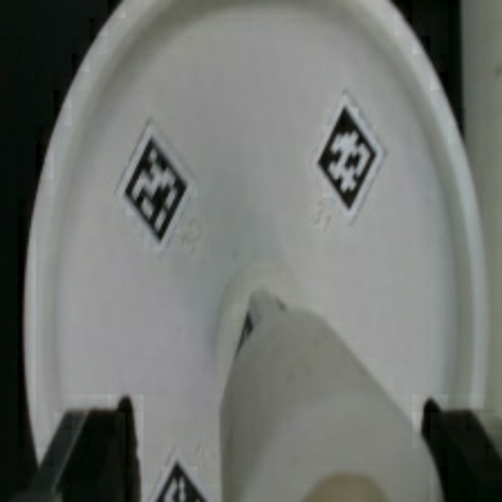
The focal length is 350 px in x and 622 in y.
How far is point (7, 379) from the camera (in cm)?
16.6
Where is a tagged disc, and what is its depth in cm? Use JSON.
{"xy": [247, 180], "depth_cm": 16.2}
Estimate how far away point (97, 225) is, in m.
0.158
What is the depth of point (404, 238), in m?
0.167
